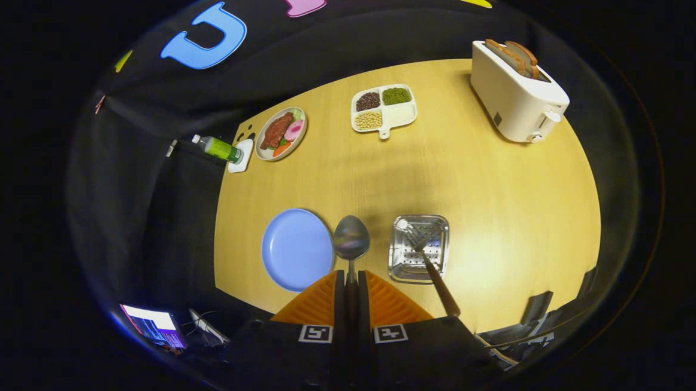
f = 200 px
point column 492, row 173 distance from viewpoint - 283 mm.
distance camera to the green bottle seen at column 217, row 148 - 559 mm.
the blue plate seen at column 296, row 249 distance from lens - 421 mm.
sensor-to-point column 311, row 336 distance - 57 mm.
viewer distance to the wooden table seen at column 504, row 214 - 255 mm.
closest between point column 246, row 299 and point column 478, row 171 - Point column 478, row 171.
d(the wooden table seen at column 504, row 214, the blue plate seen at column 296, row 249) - 430 mm.
